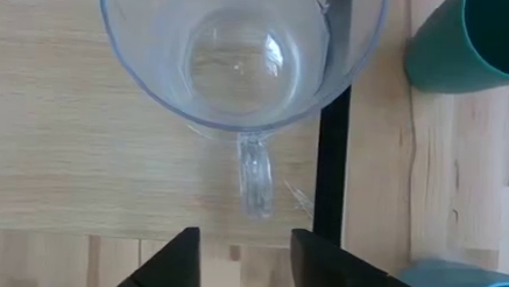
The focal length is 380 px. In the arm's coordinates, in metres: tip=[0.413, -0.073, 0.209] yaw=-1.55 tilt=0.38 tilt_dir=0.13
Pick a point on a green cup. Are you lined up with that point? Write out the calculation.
Green cup: at (507, 34)
Going straight down, the gripper lands at: (248, 221)
Gap right in the image ≈ 0.190 m
Gap up in the image ≈ 0.128 m
Image right, in the arm's axes = (cos(yaw), sin(yaw)) = (cos(-1.55), sin(-1.55)) = (0.021, -1.000)
Image up, in the arm's axes = (-sin(yaw), cos(yaw)) = (1.000, 0.021)
Move = gap right * image right + gap up * image up = 0.190 * (0.021, -1.000) + 0.128 * (1.000, 0.021) = (0.132, -0.187) m
Goal = tip + move = (0.413, -0.073) + (0.132, -0.187) = (0.545, -0.260) m
Length of the move = sqrt(0.132^2 + (-0.187)^2) = 0.229 m
Lined up (within 0.02 m)? 0.229 >= 0.02, so no
